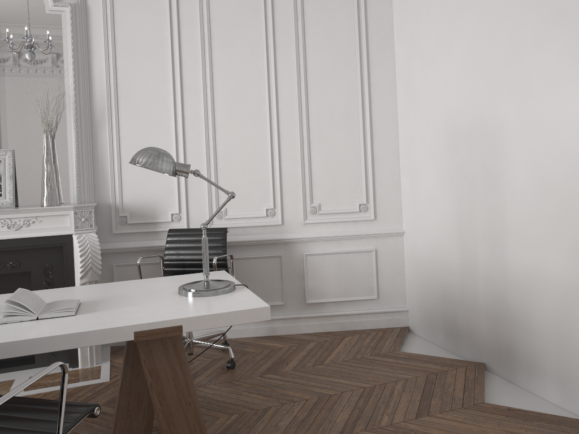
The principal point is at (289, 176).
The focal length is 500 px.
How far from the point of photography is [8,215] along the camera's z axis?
11.1 feet

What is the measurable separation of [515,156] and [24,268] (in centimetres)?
333

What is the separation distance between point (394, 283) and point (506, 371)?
3.87 feet

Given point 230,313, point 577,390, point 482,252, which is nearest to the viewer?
point 230,313

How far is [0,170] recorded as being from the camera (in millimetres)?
3680

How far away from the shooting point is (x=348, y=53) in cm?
409

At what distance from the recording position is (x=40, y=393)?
3.11m

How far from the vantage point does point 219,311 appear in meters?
2.00

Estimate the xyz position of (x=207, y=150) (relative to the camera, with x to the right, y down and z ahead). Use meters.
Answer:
(-0.66, -0.21, 4.01)

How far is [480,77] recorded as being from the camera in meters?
3.18

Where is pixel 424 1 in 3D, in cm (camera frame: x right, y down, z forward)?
(100, -129, 369)

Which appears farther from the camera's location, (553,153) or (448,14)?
(448,14)

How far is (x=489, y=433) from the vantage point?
94.5 inches

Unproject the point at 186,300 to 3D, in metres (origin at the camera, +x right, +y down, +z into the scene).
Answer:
(-0.45, 0.55, 2.21)

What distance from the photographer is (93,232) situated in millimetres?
3574

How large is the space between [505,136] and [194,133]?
229 cm

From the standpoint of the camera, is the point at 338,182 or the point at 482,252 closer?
the point at 482,252

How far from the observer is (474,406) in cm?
267

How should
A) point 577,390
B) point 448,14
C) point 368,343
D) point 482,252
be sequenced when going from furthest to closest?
point 368,343
point 448,14
point 482,252
point 577,390

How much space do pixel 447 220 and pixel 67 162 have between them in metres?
2.88

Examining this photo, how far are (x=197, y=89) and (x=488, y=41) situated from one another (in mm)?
2182

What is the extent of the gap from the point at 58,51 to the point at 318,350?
9.84 feet

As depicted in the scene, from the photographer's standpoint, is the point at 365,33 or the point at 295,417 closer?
the point at 295,417
